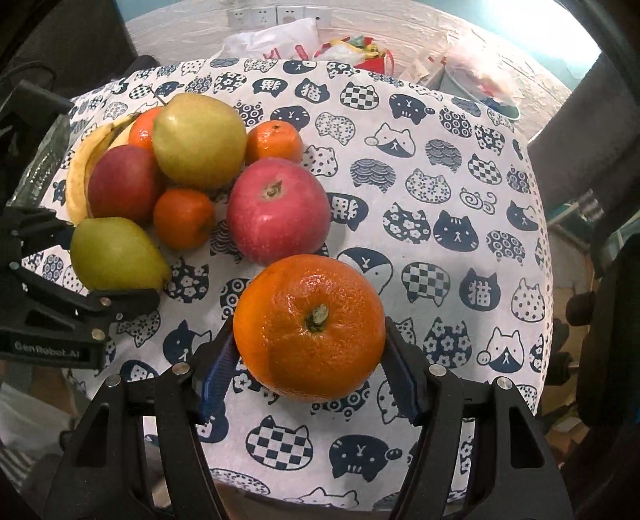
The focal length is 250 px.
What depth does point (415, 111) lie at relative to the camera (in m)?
0.202

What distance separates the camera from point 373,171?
0.201 meters

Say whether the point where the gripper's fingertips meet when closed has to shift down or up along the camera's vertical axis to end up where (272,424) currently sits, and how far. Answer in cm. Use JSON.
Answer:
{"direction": "down", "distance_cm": 6.5}

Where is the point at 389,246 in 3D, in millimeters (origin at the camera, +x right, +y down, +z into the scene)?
(61, -10, 181)

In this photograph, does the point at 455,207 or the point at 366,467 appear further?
the point at 455,207

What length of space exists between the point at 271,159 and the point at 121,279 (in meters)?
0.125

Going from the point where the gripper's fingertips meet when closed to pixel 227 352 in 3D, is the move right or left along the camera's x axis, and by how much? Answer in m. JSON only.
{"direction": "left", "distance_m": 0.032}

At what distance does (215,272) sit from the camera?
0.572 ft

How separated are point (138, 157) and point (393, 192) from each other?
0.209 m

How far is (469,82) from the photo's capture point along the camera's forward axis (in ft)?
1.227

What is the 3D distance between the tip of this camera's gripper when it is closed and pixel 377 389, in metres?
0.069

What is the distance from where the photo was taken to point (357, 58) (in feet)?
1.374

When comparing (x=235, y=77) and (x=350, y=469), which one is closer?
(x=350, y=469)

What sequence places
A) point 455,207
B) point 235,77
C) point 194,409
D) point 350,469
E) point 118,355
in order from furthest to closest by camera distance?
point 235,77
point 455,207
point 118,355
point 350,469
point 194,409

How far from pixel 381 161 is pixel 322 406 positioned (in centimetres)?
20.3

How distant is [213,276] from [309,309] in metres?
0.119

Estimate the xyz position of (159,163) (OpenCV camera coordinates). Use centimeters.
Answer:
(-10.3, -6.7, 13.8)

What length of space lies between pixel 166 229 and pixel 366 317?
141 millimetres

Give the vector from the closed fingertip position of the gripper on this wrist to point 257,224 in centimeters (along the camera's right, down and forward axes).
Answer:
(-2.9, -5.6, 0.3)

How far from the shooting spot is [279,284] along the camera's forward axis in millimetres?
84

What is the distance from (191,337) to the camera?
0.494 ft

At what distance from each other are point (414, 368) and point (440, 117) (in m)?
0.247

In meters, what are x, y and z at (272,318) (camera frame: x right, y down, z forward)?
(-0.012, 0.019, 0.077)

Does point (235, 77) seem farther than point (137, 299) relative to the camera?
Yes

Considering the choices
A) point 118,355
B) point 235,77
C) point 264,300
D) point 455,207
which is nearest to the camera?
point 264,300

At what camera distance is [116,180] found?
0.131m

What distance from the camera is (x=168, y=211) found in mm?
147
